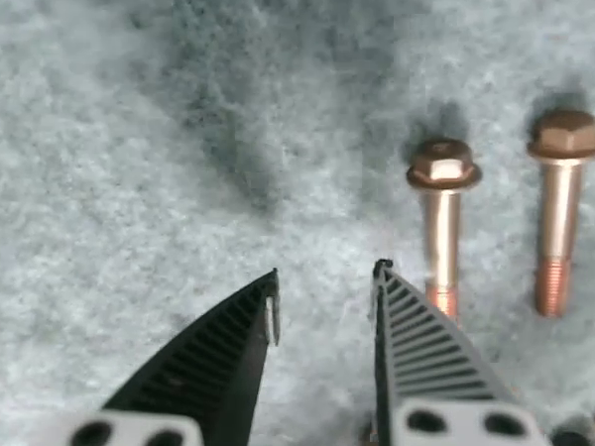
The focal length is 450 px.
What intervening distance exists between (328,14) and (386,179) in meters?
0.049

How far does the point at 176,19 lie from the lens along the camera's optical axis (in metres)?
0.109

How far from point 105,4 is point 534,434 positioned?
0.123m

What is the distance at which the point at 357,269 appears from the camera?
0.483 ft

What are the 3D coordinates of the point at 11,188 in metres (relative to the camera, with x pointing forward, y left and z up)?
(0.120, 0.076, 0.009)

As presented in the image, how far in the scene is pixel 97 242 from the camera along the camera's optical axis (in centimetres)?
13.0

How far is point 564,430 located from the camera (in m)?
0.200

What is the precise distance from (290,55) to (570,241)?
0.108 metres

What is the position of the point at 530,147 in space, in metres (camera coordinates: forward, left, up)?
(0.134, -0.070, 0.023)

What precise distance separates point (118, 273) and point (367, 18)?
100 millimetres

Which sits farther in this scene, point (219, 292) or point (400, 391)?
point (219, 292)

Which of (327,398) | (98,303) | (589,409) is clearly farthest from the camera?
(589,409)

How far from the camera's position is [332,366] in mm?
162

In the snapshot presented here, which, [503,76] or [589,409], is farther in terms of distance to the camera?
[589,409]

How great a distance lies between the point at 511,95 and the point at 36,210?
0.455 ft

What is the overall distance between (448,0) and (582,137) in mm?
53

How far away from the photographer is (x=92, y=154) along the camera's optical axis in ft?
0.392

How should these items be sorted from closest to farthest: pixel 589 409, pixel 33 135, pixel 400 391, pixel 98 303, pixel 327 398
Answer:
pixel 400 391 → pixel 33 135 → pixel 98 303 → pixel 327 398 → pixel 589 409

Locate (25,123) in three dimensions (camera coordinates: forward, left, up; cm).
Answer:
(11.4, 6.9, 2.5)

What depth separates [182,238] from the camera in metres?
0.133

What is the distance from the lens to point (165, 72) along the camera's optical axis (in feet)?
0.373

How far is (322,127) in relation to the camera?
12.6cm

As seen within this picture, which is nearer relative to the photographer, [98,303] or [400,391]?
[400,391]
